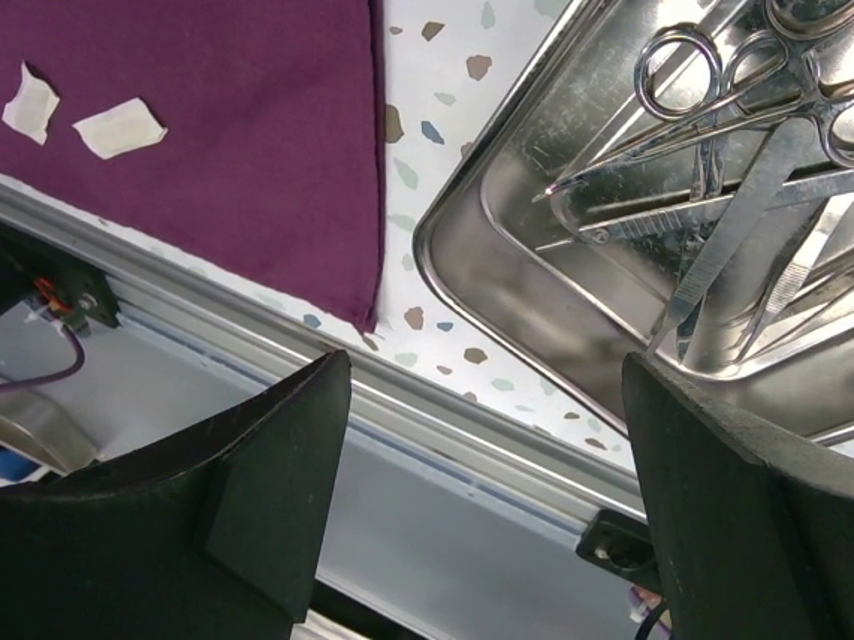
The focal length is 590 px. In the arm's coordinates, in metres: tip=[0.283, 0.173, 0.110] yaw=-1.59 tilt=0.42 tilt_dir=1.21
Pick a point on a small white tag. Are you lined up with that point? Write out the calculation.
Small white tag: at (121, 130)
Spot straight below the gripper: (590, 172)
Gap right in the image ~ -0.255 m
Gap up in the image ~ -0.034 m (as if seen from straight overhead; perspective puts the point's pixel above the landing spot)
Image right, in the arm's axes = (cos(yaw), sin(yaw)) = (cos(-1.59), sin(-1.59)) = (-0.019, -1.000)
Image up, in the arm's axes = (-sin(yaw), cos(yaw)) = (1.000, -0.019)
Move = gap right * image right + gap up * image up = -0.255 * (-0.019, -1.000) + (-0.034) * (1.000, -0.019) = (-0.029, 0.256) m
Target = tip + move = (0.283, 0.173) + (-0.029, 0.256) = (0.254, 0.429) m
Distance to move = sqrt((-0.029)**2 + 0.256**2) = 0.258 m
Lined up (within 0.02 m)? 0.258 >= 0.02, so no
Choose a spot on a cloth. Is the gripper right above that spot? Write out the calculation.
Cloth: at (237, 26)
Spot straight below the gripper: (590, 172)
Gap right in the image ~ -0.151 m
Gap up in the image ~ 0.033 m
Image right, in the arm's axes = (cos(yaw), sin(yaw)) = (cos(-1.59), sin(-1.59)) = (-0.019, -1.000)
Image up, in the arm's axes = (-sin(yaw), cos(yaw)) = (1.000, -0.019)
Move = gap right * image right + gap up * image up = -0.151 * (-0.019, -1.000) + 0.033 * (1.000, -0.019) = (0.036, 0.150) m
Target = tip + move = (0.283, 0.173) + (0.036, 0.150) = (0.319, 0.323) m
Distance to move = sqrt(0.036**2 + 0.150**2) = 0.154 m
Lined up (within 0.02 m)? 0.154 >= 0.02, so no
